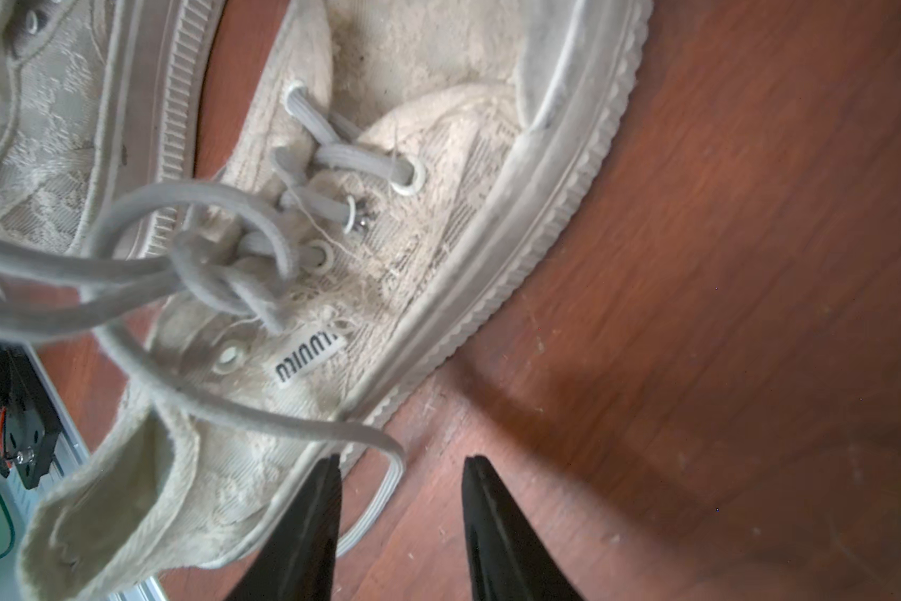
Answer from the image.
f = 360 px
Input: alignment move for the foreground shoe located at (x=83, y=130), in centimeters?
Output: 14.1 cm to the left, 7.1 cm up.
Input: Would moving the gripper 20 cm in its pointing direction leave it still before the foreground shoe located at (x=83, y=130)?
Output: Nope.
